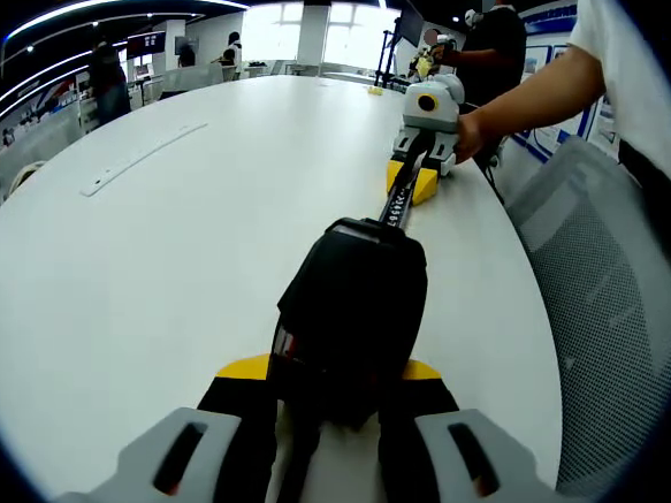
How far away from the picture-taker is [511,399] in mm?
111

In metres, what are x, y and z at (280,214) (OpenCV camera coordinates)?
(-0.051, -0.034, 0.216)

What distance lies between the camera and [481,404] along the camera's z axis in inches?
4.37

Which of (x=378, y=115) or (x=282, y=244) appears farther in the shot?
(x=378, y=115)

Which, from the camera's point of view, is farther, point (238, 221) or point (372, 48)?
point (372, 48)

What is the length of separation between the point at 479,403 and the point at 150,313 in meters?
0.224

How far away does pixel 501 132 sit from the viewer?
297 millimetres

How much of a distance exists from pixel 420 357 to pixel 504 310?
0.330ft

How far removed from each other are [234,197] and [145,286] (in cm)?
12.6

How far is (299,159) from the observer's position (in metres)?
0.307

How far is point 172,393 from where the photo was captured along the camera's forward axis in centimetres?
9.4

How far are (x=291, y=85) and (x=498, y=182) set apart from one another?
187.4 cm

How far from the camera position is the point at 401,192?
253 mm

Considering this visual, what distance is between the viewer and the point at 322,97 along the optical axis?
0.731m

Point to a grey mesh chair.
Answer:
[625,313]

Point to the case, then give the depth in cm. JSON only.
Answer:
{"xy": [355, 318], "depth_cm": 6.6}

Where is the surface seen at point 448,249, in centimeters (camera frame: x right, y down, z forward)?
(10.8, -0.2, 21.5)

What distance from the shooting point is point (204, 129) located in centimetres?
38.2
